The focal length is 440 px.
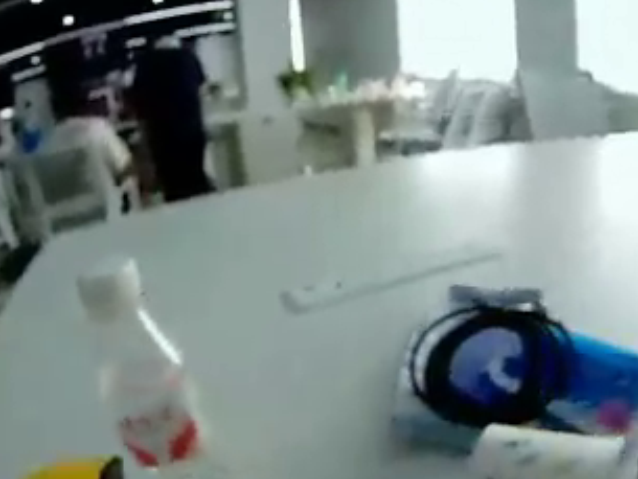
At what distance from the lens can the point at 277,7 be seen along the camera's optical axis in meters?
5.305

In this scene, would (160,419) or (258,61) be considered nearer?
(160,419)

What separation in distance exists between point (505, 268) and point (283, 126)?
282.6cm

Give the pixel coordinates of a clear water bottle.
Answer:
[149, 398]

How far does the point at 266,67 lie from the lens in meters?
5.490

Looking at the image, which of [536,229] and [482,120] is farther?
[482,120]

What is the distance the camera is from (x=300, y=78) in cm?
351.6

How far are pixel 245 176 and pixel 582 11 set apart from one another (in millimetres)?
2580

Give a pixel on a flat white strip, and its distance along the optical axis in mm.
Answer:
(390, 281), 517 mm

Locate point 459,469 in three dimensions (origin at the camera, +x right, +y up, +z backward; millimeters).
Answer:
(90, -152, -255)

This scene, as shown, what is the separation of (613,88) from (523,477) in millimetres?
2780

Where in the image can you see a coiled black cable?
(490, 360)

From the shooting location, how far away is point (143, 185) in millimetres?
2602

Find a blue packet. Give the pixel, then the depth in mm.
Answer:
(613, 381), 257 mm

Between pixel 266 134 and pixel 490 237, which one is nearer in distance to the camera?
pixel 490 237

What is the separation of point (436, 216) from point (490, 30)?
316.2 centimetres

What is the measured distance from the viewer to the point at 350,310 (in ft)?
1.538

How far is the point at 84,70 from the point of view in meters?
2.586

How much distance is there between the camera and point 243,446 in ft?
0.993

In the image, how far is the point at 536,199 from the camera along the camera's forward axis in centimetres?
74.9

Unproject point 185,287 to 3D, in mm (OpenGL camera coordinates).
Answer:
(-179, -61, -573)
